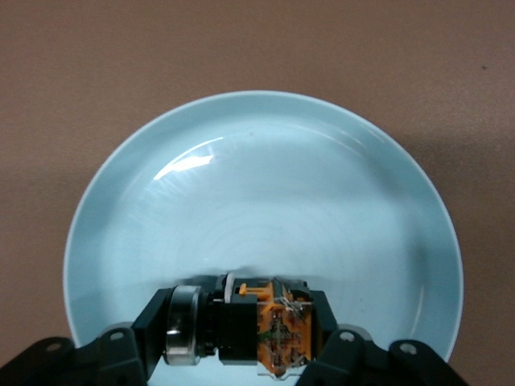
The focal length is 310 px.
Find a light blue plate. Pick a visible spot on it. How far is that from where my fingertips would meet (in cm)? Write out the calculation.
Where the fingertips would meet: pixel (240, 314), depth: about 16.4 cm
Light blue plate: pixel (249, 182), depth: about 14.7 cm
Ahead = object depth - fingertip depth = 14.7 - 16.4 = -1.7 cm
Right of the fingertips: about 0.6 cm
Down from the fingertips: about -6.9 cm
Distance = sqrt(ahead^2 + right^2 + down^2) = sqrt((-1.7)^2 + 0.6^2 + (-6.9)^2) = 7.1 cm
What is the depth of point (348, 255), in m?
0.15
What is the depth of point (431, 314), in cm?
14.6
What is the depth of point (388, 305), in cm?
15.2
